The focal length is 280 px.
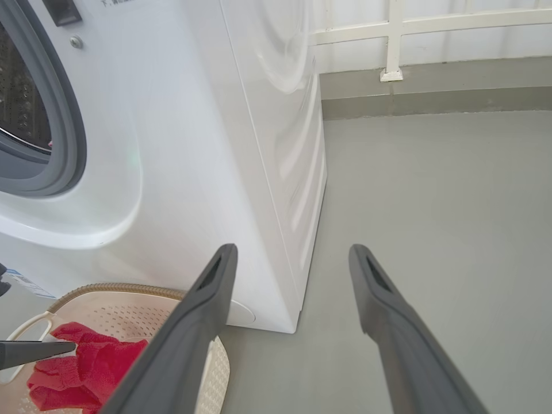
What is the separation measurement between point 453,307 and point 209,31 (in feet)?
1.61

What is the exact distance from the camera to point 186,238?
0.30 m

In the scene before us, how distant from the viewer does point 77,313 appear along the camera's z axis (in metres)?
0.44

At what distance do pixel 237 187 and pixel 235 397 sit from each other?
34.1 cm

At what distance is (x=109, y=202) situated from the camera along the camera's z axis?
320 millimetres

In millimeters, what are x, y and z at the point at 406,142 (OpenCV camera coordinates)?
(341, -169, 727)

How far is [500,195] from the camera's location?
558 millimetres

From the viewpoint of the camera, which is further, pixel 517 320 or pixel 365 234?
pixel 365 234

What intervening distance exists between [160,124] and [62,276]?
44.0 centimetres

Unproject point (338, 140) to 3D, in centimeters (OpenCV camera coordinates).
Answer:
(17.6, -18.7, 78.5)

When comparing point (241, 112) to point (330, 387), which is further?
point (330, 387)

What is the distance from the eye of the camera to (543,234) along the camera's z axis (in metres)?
0.48

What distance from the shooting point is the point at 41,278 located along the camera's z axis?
1.714 ft

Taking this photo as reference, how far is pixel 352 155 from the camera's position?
2.397ft

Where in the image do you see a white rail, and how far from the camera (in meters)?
(393, 35), 0.751 meters

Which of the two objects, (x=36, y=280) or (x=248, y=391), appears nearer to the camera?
(x=248, y=391)

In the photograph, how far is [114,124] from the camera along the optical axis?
23.4 centimetres

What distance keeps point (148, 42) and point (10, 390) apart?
0.48m
